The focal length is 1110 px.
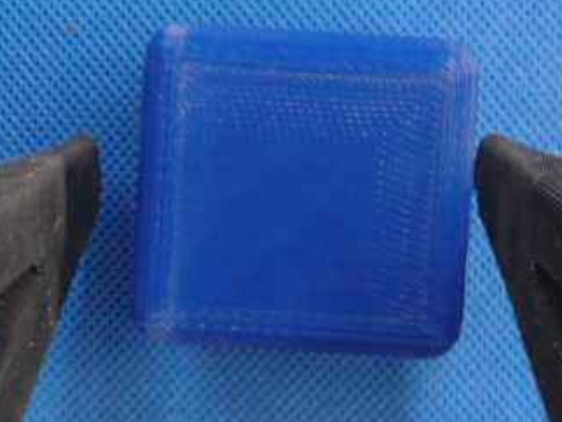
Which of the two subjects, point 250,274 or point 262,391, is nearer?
point 250,274

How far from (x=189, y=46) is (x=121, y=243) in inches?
1.82

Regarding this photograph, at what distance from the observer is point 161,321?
0.147 metres

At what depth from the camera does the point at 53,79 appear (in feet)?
0.576

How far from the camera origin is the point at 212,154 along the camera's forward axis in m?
0.145

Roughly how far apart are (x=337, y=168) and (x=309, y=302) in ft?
0.059

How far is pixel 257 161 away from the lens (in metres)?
0.145

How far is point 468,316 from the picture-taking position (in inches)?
7.13

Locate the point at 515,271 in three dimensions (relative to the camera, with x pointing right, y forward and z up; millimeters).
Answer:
(31, 149, -8)

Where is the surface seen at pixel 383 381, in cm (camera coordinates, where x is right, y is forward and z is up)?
(1.6, 18.2, -2.7)

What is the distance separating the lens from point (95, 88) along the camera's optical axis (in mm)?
176

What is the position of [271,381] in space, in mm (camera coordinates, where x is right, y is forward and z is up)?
(-2, 181, -27)

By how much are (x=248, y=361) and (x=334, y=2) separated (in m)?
0.059

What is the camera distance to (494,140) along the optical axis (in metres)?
0.159

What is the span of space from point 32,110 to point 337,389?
6.6cm

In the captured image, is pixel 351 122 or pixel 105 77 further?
pixel 105 77

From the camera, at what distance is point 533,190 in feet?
0.451

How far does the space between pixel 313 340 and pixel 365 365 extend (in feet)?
0.118

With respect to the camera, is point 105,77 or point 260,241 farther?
point 105,77

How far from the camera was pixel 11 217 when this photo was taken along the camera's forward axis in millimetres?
129
